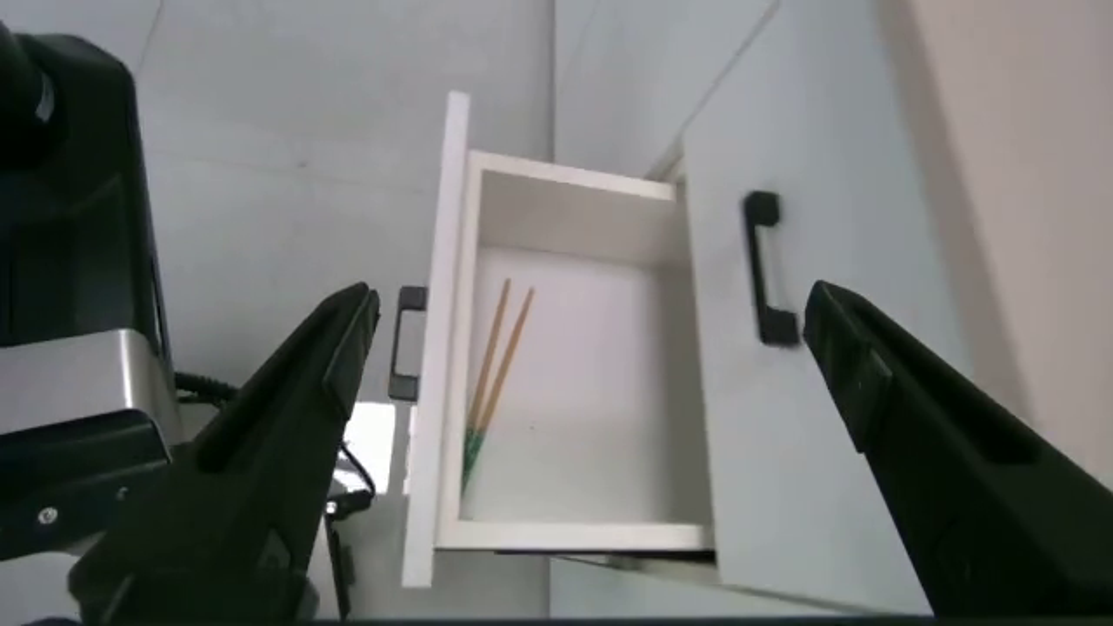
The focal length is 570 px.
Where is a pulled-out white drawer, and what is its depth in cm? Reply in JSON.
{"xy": [588, 477], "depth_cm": 53.8}
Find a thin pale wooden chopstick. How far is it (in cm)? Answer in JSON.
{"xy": [496, 324], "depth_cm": 57.0}
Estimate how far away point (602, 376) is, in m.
0.57
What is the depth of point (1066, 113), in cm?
21.2
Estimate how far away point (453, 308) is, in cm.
39.6
